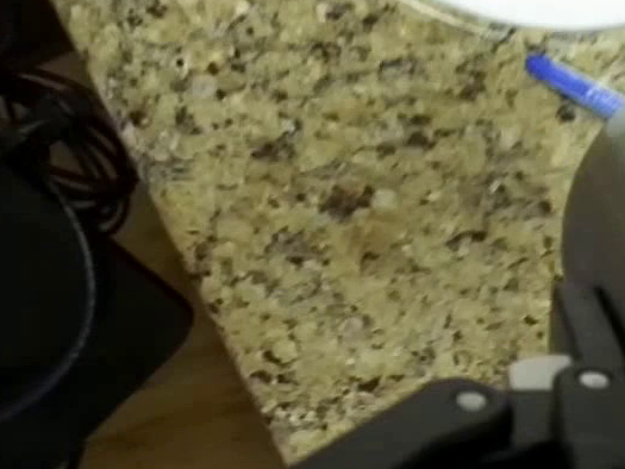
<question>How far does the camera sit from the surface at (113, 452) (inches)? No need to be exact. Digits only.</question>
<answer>62</answer>
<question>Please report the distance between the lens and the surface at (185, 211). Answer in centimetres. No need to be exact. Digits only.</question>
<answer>44</answer>
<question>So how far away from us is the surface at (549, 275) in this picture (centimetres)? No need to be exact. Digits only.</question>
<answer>44</answer>
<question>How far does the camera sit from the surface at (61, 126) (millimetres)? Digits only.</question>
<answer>615</answer>
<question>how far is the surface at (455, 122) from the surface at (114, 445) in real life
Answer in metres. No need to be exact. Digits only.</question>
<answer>1.28</answer>
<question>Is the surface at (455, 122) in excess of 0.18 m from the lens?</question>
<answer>Yes.</answer>
